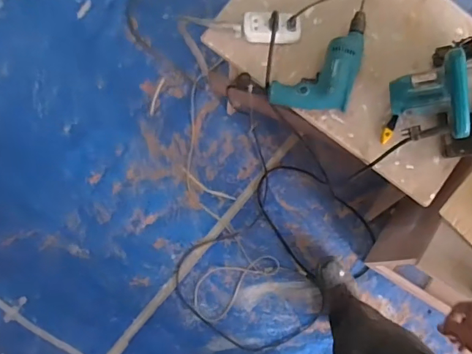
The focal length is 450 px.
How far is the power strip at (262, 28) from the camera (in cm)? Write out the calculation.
Opposite edges: (241, 27), (301, 29)
Real size: about 12.5 cm
Apparent size = sqrt((301 - 241)^2 + (29 - 27)^2) = 60 px
Distance = focal length * real size / apparent size = 450 * 12.5 / 60 = 93.8 cm
